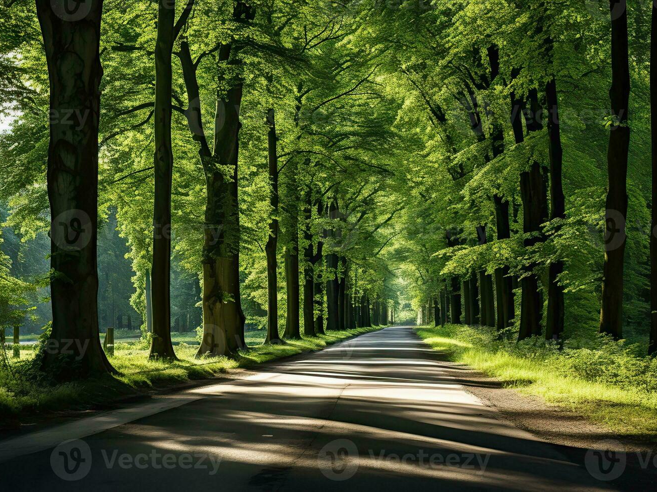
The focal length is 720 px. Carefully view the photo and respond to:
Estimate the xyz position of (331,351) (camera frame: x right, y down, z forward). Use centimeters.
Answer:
(15, 492, 3347)

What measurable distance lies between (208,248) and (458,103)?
47.6 ft

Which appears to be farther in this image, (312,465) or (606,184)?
(606,184)

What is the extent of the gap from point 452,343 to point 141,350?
1496cm

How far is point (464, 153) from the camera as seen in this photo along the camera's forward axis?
26834 millimetres

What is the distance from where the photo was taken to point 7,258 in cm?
3159

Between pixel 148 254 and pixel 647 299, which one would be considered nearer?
pixel 148 254

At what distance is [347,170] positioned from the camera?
32.6 m

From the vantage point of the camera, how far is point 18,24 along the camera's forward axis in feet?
63.5

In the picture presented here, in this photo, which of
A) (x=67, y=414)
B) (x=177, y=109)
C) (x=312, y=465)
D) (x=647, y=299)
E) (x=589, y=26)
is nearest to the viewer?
(x=312, y=465)

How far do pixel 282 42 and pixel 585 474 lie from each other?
73.6ft

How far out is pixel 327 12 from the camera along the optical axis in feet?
100

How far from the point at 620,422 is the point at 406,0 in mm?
18833

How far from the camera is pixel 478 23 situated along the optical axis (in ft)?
65.5

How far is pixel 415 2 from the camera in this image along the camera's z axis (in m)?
25.3

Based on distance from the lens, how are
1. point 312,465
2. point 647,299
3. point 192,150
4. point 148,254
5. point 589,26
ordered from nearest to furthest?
1. point 312,465
2. point 589,26
3. point 192,150
4. point 148,254
5. point 647,299

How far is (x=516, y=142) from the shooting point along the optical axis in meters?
26.2

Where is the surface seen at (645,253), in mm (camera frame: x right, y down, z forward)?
(11532, 285, 25669)

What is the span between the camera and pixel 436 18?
86.7 feet

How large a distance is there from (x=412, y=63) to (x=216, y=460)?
2155 centimetres

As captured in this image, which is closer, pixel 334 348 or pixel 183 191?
pixel 183 191

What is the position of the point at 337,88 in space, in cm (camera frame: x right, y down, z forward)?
(44, -755, 3446)

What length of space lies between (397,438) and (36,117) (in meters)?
20.6
